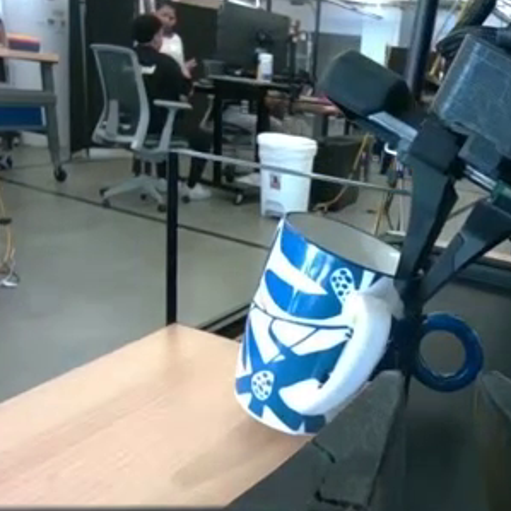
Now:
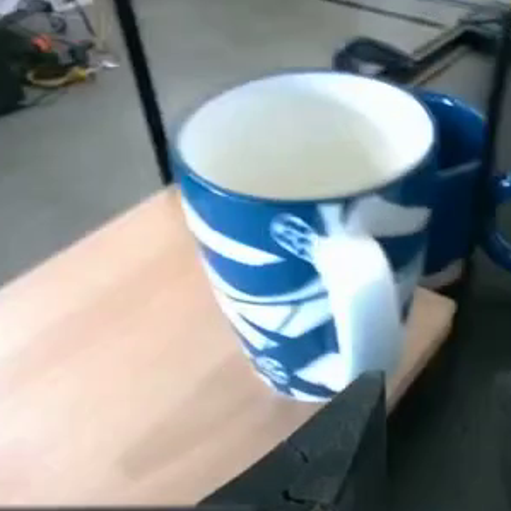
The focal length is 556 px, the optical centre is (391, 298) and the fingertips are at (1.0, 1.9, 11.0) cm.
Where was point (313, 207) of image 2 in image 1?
[361, 269]
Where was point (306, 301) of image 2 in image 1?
[328, 329]
